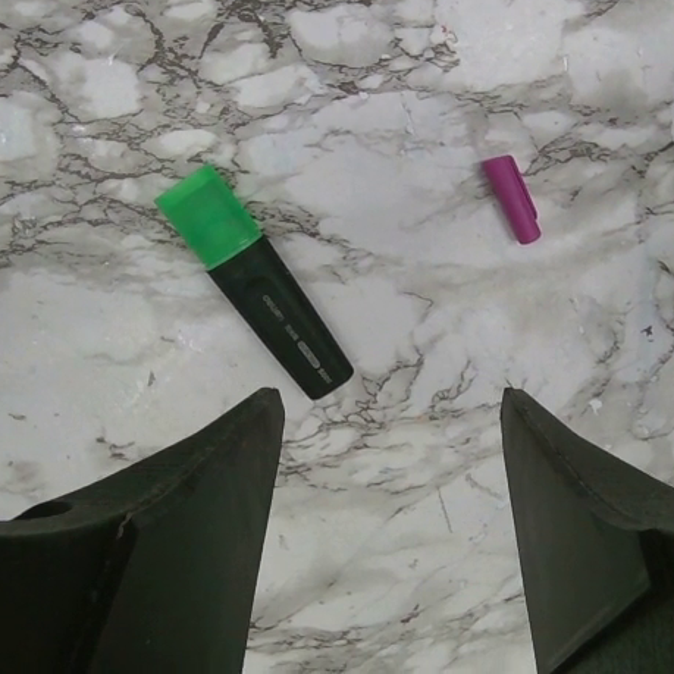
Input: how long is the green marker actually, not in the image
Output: 0.104 m
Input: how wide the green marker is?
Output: 0.027 m
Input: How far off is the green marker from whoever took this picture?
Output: 0.240 m
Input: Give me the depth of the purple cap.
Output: 0.252 m
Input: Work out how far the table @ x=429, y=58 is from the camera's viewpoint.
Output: 0.237 m
